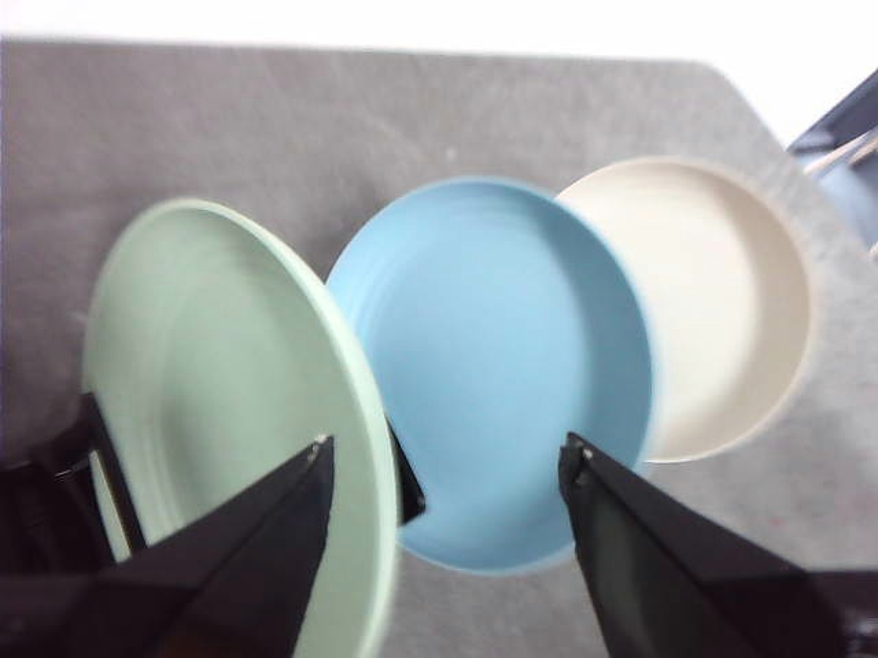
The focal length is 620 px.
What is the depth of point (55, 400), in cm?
32.9
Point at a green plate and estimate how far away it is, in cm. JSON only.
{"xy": [224, 357], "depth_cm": 26.4}
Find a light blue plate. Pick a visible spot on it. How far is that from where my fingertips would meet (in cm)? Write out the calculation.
Where the fingertips would meet: at (449, 455), depth ≈ 13.3 cm
Light blue plate: at (495, 318), depth ≈ 33.1 cm
Ahead = object depth - fingertip depth = 33.1 - 13.3 = 19.8 cm
Right of the fingertips ≈ 2.5 cm
Down from the fingertips ≈ -3.3 cm
Straight-line distance = √(ahead² + right² + down²) = √(19.8² + 2.5² + (-3.3)²) = 20.2 cm
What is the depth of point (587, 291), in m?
0.300
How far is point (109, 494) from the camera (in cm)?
29.5
